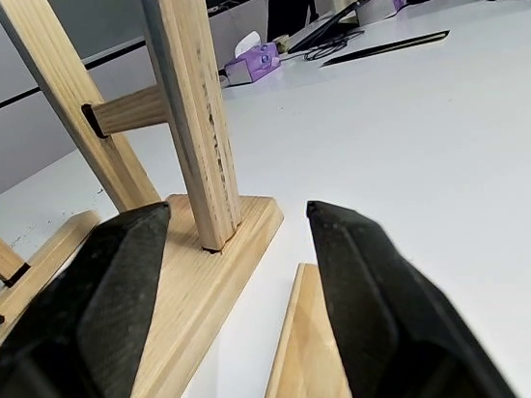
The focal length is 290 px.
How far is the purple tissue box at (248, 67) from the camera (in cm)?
73.0
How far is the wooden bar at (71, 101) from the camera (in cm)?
22.6
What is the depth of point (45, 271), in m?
0.314
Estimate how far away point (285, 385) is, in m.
0.131
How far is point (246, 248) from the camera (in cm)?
21.0
